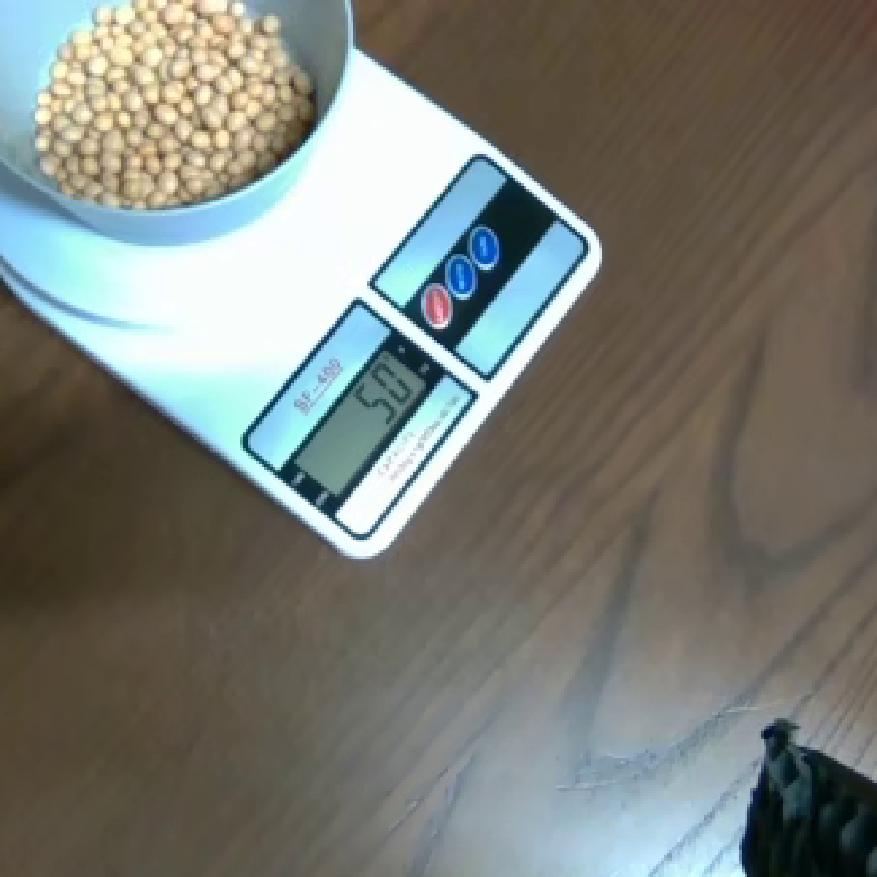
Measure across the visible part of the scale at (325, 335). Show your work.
Physical size ≈ 15.2 cm
Edges: (133, 387), (380, 66)
Apparent size = sqrt((380 - 133)^2 + (387 - 66)^2) = 405 px
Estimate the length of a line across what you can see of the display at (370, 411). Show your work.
Physical size ≈ 5.1 cm
Edges: (316, 479), (406, 367)
Apparent size = sqrt((406 - 316)^2 + (479 - 367)^2) = 144 px
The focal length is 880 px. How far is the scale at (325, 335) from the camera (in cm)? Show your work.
Distance = focal length * physical size / apparent size = 880 * 15.2 / 405 = 33.0 cm
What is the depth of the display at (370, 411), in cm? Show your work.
Distance = focal length * physical size / apparent size = 880 * 5.1 / 144 = 31.2 cm
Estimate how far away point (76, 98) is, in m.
0.29
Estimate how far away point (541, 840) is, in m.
0.30
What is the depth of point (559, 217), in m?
0.32
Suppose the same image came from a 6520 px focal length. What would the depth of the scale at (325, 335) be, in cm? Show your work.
Distance = focal length * physical size / apparent size = 6520 * 15.2 / 405 = 244.7 cm
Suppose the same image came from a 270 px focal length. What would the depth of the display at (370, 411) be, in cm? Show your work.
Distance = focal length * physical size / apparent size = 270 * 5.1 / 144 = 9.6 cm
